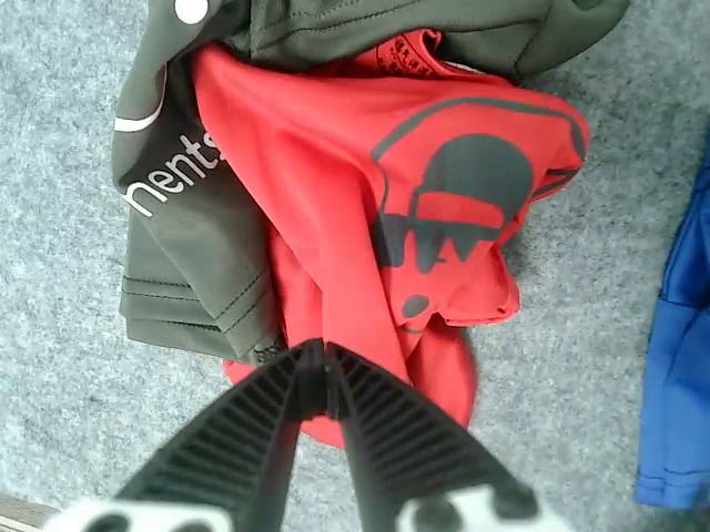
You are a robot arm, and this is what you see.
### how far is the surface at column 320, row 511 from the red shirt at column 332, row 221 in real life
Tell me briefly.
Approximately 175 millimetres.

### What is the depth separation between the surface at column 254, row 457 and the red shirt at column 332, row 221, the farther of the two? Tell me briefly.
by 88 millimetres

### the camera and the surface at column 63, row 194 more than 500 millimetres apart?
no

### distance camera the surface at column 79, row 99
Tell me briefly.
Estimated at 241 millimetres.

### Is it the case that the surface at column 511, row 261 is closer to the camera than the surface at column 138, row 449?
yes

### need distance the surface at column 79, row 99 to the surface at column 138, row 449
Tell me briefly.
It comes to 185 millimetres.

